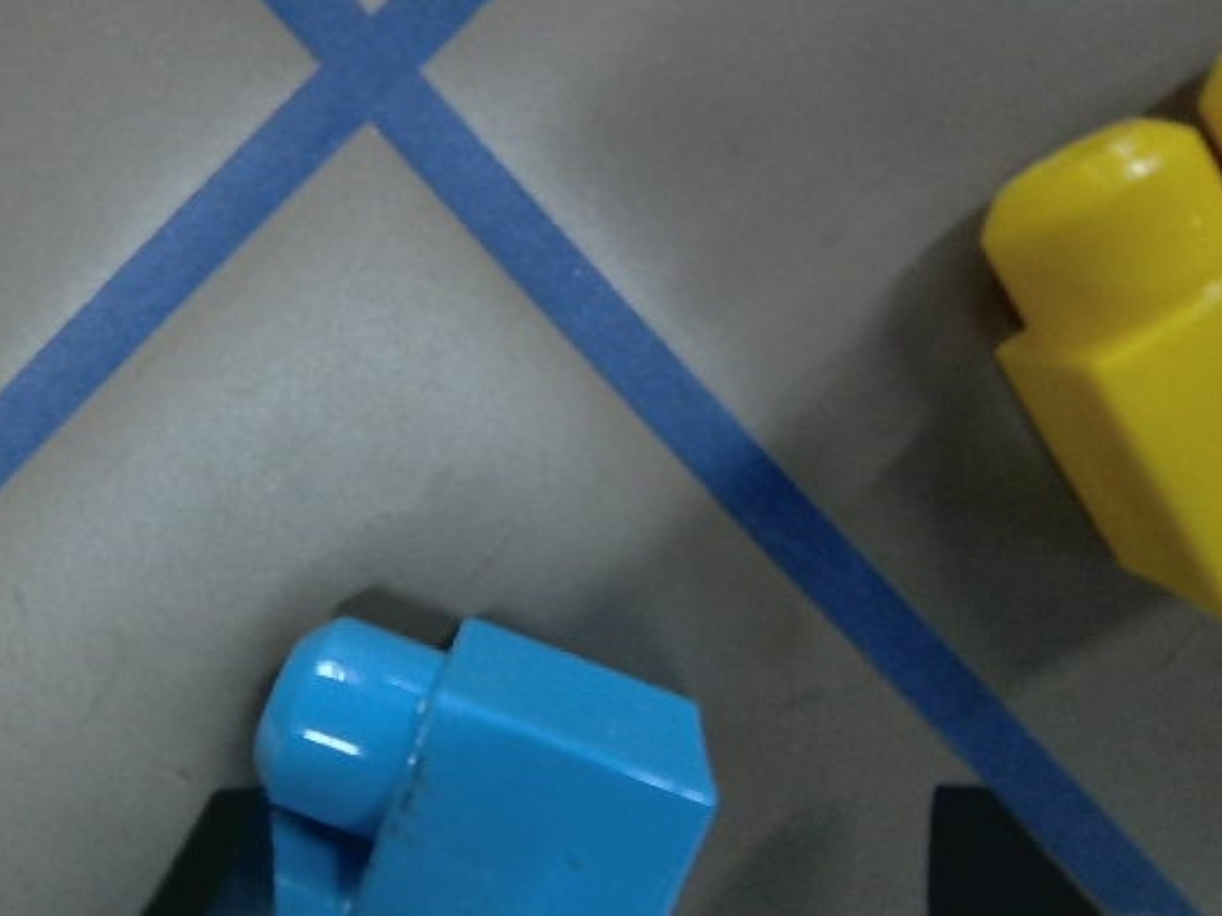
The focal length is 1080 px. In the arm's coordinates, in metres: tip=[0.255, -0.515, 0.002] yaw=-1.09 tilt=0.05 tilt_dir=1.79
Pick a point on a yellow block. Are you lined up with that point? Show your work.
Yellow block: pixel (1129, 258)
Going straight down, the gripper lands at: (609, 804)
Gap right in the image: about 0.061 m
Gap up in the image: about 0.078 m
Image right, in the arm's axes = (cos(yaw), sin(yaw)) = (cos(-1.09), sin(-1.09)) = (0.462, -0.887)
Image up, in the arm's axes = (-sin(yaw), cos(yaw)) = (0.887, 0.462)
Move = gap right * image right + gap up * image up = 0.061 * (0.462, -0.887) + 0.078 * (0.887, 0.462) = (0.097, -0.018) m
Goal = tip + move = (0.255, -0.515) + (0.097, -0.018) = (0.352, -0.533) m
Distance to move = sqrt(0.097^2 + (-0.018)^2) = 0.099 m
Lined up (within 0.02 m)? 0.099 >= 0.02, so no
